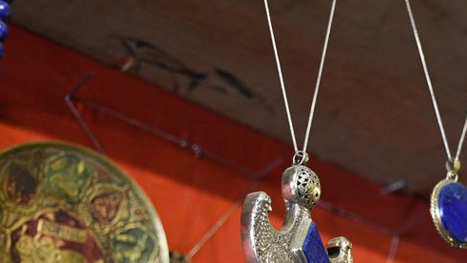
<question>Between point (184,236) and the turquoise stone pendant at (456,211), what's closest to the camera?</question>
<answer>the turquoise stone pendant at (456,211)</answer>
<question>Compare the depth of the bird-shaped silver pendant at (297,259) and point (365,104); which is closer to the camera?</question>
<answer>the bird-shaped silver pendant at (297,259)</answer>
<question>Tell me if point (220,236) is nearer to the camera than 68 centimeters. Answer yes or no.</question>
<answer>no</answer>
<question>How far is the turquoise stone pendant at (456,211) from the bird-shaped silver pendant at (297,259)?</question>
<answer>about 13.0 centimeters</answer>
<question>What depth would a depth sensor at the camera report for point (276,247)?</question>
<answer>about 78.5 centimeters</answer>
